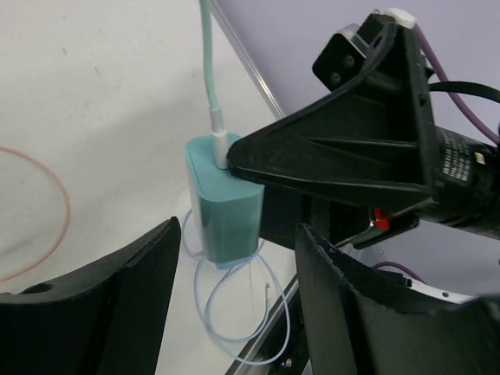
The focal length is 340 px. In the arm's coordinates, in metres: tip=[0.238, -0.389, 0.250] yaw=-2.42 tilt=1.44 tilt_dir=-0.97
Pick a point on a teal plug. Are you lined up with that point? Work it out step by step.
Teal plug: pixel (227, 203)
Going straight down, the gripper lands at: (236, 228)
Gap right in the image ~ -0.018 m
Gap up in the image ~ 0.001 m
Image right, in the arm's axes = (cos(yaw), sin(yaw)) = (cos(-2.42), sin(-2.42)) = (-0.751, -0.661)
Image up, in the arm's axes = (-sin(yaw), cos(yaw)) = (0.661, -0.751)
Move = gap right * image right + gap up * image up = -0.018 * (-0.751, -0.661) + 0.001 * (0.661, -0.751) = (0.014, 0.011) m
Goal = tip + move = (0.238, -0.389) + (0.014, 0.011) = (0.252, -0.378) m
Distance to move = sqrt(0.014**2 + 0.011**2) = 0.018 m
Lined up (within 0.02 m)? 0.018 < 0.02, so yes
